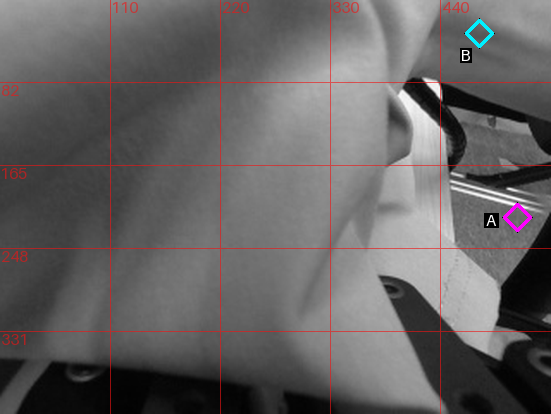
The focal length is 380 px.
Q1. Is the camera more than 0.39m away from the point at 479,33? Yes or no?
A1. no

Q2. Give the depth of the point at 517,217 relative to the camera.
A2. 1.32m

